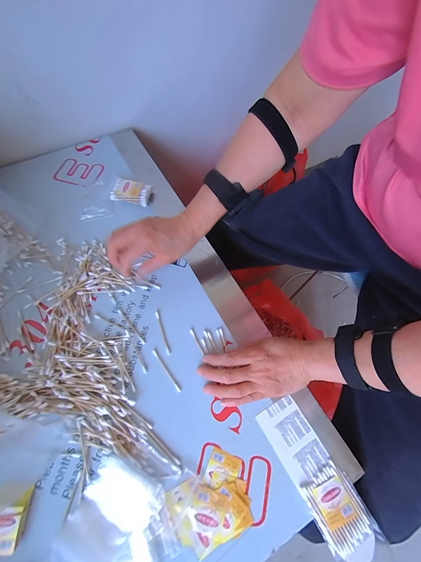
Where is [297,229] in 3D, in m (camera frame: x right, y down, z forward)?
(0.174, -0.105, 0.494)

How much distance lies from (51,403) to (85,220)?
31.8 centimetres

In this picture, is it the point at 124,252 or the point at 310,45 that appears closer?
the point at 310,45

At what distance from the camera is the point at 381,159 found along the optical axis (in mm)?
343

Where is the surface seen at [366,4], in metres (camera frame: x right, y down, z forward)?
(0.114, -0.203, 0.180)

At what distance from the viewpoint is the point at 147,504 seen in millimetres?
287

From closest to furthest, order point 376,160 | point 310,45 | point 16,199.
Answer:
point 310,45 < point 376,160 < point 16,199

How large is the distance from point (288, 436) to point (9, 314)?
46.2 cm

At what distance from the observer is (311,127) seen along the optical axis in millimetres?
301

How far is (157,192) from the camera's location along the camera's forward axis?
1.682 feet

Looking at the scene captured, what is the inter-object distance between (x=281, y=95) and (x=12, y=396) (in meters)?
0.52

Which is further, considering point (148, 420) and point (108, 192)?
point (108, 192)

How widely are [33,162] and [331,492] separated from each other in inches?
31.35

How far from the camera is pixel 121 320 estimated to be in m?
0.39

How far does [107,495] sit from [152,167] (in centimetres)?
57.1

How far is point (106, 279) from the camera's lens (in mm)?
410

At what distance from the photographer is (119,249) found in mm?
346

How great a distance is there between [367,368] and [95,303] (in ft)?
1.28

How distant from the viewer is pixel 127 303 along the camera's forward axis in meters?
0.41

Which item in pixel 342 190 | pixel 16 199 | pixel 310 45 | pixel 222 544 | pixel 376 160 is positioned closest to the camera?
pixel 310 45

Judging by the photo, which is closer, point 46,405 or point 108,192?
point 46,405

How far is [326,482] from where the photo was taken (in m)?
0.31

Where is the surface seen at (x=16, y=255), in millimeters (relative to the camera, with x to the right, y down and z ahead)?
(-333, -44, 420)
